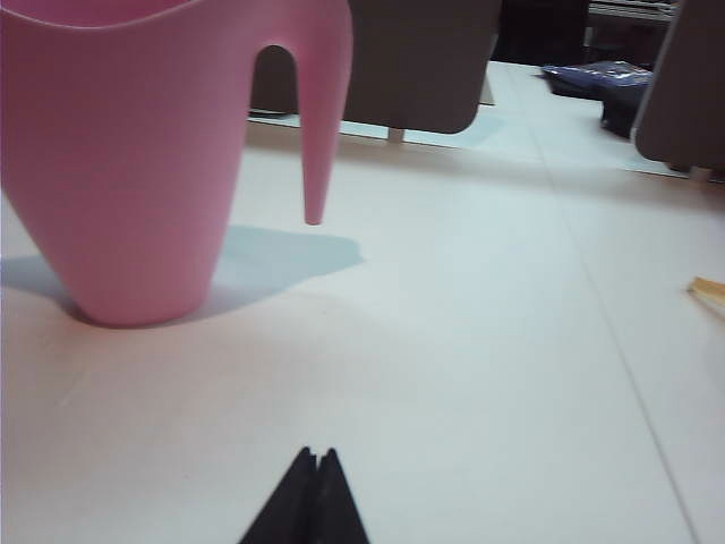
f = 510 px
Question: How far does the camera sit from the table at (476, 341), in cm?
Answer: 35.7cm.

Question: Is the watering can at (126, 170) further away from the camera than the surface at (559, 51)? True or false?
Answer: False.

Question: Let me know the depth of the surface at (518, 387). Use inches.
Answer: 12.7in.

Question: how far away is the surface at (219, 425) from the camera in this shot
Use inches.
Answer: 10.9in.

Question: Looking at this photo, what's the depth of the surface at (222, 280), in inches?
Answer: 15.4in.

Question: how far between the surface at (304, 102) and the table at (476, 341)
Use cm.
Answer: 19.5cm.

